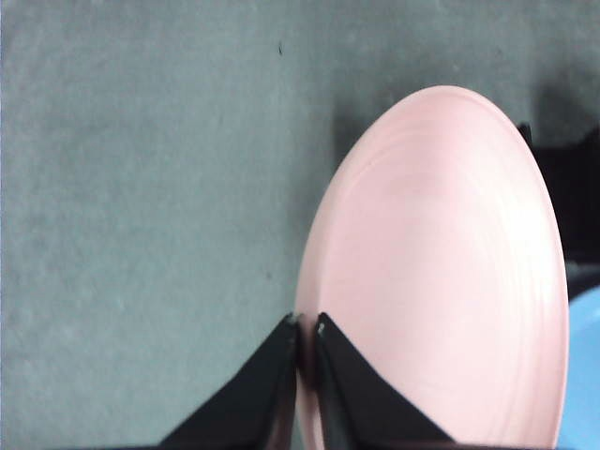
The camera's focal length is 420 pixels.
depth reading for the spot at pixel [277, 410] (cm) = 8.3
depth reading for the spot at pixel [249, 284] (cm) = 41.1
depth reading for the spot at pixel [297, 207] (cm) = 42.6
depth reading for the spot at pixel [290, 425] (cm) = 10.3
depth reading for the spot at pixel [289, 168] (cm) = 43.5
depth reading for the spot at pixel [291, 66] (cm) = 46.0
